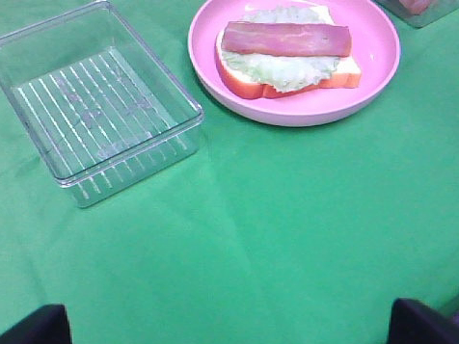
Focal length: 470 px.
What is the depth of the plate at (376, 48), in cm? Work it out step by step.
Actual size: about 19.9 cm
Edge pixels: (192, 63), (397, 63)
Apparent size = 397 - 192 = 205 px
Distance = focal length * actual size / apparent size = 470 * 19.9 / 205 = 45.6 cm
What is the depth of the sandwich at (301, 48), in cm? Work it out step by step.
Actual size: about 13.3 cm
Edge pixels: (216, 60), (350, 42)
Apparent size = sqrt((350 - 216)^2 + (60 - 42)^2) = 135 px
Distance = focal length * actual size / apparent size = 470 * 13.3 / 135 = 46.3 cm
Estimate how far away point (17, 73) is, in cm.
48.2
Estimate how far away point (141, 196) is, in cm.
41.7
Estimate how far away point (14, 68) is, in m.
0.478
